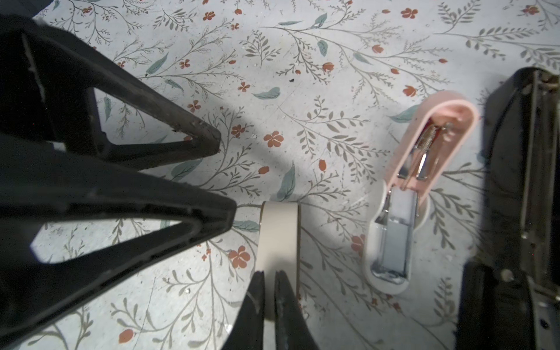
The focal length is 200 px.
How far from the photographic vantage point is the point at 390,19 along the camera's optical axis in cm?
21.2

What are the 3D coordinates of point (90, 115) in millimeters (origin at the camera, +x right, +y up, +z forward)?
(-84, 24, 92)

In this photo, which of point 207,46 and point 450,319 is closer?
point 450,319

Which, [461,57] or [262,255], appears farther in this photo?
[461,57]

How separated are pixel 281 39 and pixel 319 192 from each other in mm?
171

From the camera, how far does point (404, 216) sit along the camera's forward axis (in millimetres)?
124

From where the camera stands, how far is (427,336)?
0.383ft

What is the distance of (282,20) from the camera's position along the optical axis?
0.234 m

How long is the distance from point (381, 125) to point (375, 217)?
3.16 inches

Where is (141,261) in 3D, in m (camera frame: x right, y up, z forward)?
(-0.045, -0.030, 0.069)

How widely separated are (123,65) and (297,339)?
313 mm

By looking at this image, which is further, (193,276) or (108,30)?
(108,30)

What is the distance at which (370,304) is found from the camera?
0.126m

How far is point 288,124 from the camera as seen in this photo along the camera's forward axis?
181 millimetres

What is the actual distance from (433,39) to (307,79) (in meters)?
0.130

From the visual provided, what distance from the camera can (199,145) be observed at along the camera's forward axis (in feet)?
0.371

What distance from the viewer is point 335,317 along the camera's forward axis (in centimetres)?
12.6
